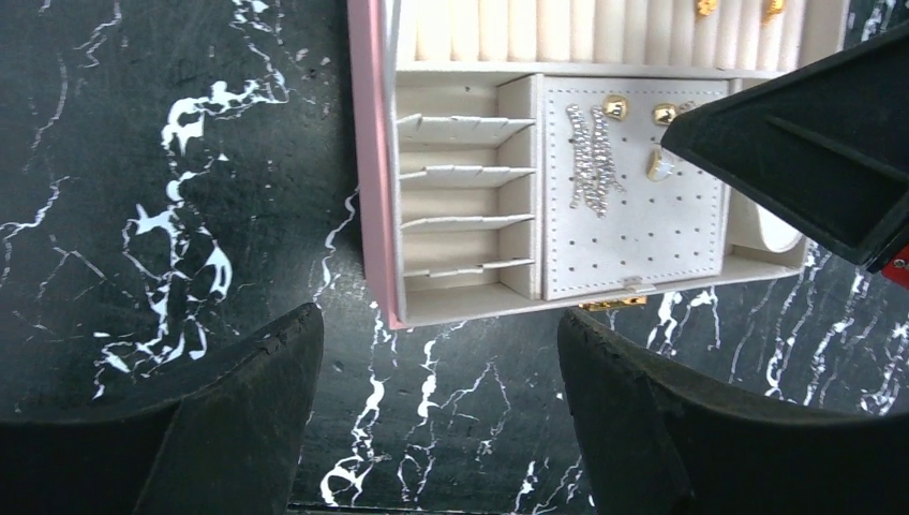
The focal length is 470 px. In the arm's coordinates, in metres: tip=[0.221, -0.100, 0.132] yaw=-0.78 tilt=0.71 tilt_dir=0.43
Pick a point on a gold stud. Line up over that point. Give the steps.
Gold stud: at (616, 102)
Going straight down, the gripper lands at: (407, 280)
Gap right in the picture: about 0.096 m
Gap up in the picture: about 0.074 m
Picture right, in the arm's axes = (cos(yaw), sin(yaw)) = (cos(-0.78), sin(-0.78)) = (0.711, -0.703)
Picture up, in the arm's axes = (-sin(yaw), cos(yaw)) = (0.703, 0.711)
Move = gap right * picture right + gap up * picture up = 0.096 * (0.711, -0.703) + 0.074 * (0.703, 0.711) = (0.120, -0.015) m
New position = tip + move = (0.221, -0.100) + (0.120, -0.015) = (0.341, -0.115) m
Distance to move = sqrt(0.120^2 + (-0.015)^2) = 0.121 m
Already lined up (within 0.02 m)? 0.121 >= 0.02, so no
